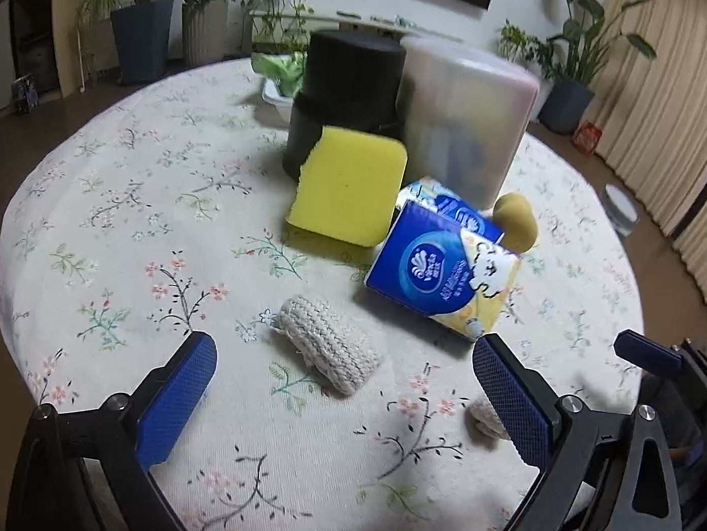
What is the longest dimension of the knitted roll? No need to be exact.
5 centimeters

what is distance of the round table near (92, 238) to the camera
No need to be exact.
16 centimeters

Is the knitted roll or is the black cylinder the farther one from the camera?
The black cylinder

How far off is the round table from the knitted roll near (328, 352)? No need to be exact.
17 centimeters

